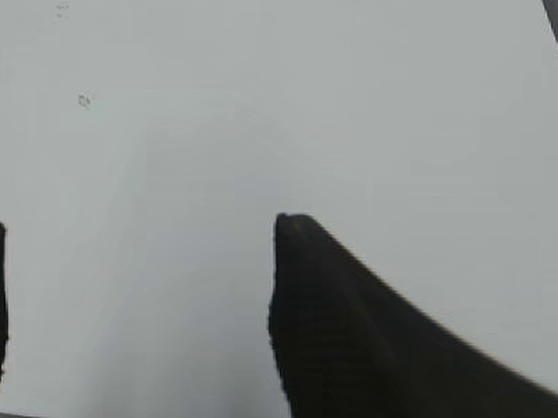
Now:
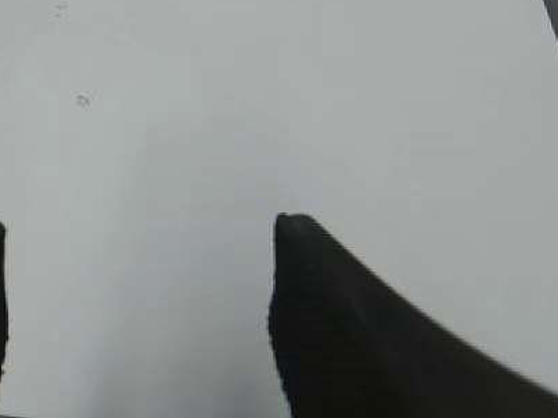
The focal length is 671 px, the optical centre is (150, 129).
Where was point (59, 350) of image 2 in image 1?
[59, 348]
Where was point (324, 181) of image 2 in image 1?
[324, 181]
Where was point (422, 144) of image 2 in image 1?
[422, 144]
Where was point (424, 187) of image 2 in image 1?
[423, 187]
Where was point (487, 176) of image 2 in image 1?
[486, 176]
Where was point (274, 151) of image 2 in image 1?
[274, 151]
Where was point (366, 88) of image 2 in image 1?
[366, 88]
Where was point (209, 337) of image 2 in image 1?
[209, 336]
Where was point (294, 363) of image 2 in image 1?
on the gripper
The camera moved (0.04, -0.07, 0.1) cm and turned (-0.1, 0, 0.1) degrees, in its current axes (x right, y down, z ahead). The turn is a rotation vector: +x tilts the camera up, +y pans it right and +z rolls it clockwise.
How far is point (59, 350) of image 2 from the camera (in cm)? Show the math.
In image 1: (59, 348)
Lens distortion: small
Without the rotation = (59, 348) rotated by (0.1, 0, -0.1) degrees = (59, 347)
Disparity in y = 347 − 350 = -3 px, too small to triangulate
Depth ≈ 32.7 cm
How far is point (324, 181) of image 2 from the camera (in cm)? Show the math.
In image 1: (324, 181)
Lens distortion: small
Without the rotation = (324, 181) rotated by (0.1, 0, -0.1) degrees = (324, 180)
Disparity in y = 180 − 181 = -1 px, too small to triangulate
Depth ≈ 39.0 cm
